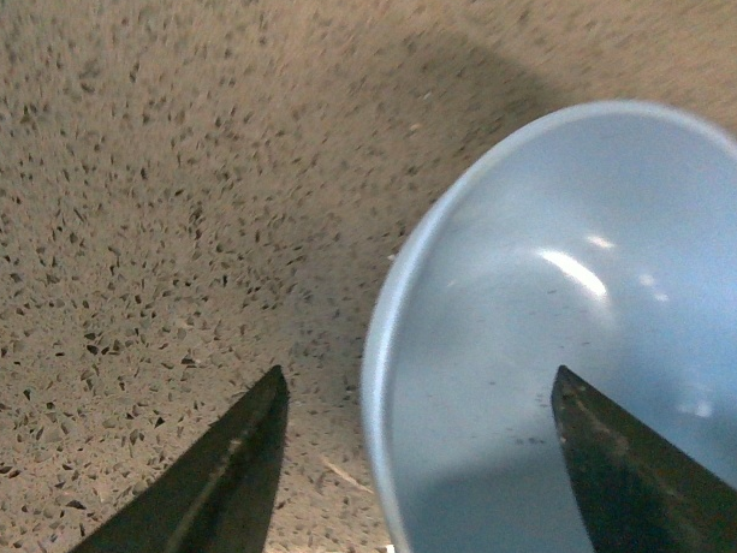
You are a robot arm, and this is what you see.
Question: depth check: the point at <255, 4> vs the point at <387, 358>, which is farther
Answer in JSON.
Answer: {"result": "point at <255, 4>"}

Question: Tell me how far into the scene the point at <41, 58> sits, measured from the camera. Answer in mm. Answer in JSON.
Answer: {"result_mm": 119}

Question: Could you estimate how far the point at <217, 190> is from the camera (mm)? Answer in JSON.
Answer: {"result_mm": 130}

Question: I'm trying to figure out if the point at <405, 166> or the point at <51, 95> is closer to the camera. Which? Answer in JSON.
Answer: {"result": "point at <51, 95>"}

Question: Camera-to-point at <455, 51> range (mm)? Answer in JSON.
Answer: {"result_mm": 159}

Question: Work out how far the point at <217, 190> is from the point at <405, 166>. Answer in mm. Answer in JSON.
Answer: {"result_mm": 57}

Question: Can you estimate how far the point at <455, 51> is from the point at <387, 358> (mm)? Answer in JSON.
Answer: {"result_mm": 119}

